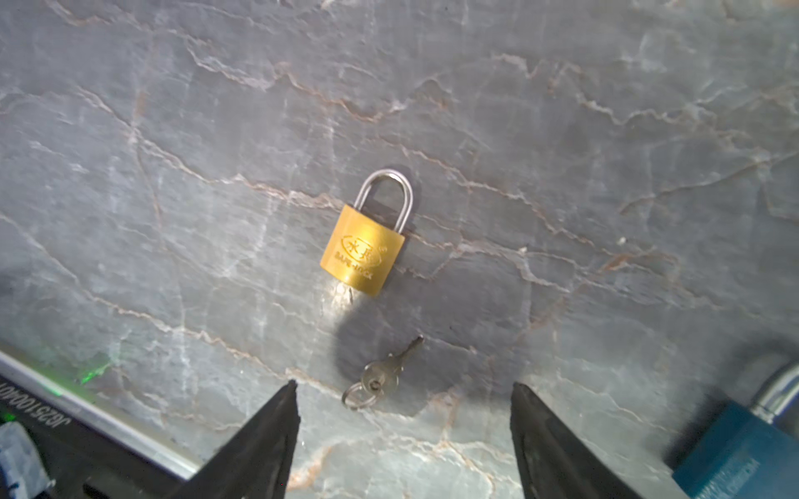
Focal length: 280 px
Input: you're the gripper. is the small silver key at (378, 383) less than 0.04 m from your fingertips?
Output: Yes
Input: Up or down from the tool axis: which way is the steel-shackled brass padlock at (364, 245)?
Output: Up
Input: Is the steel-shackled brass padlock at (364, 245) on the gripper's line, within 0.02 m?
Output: No
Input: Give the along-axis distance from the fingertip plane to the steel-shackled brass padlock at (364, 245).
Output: 2.7 cm
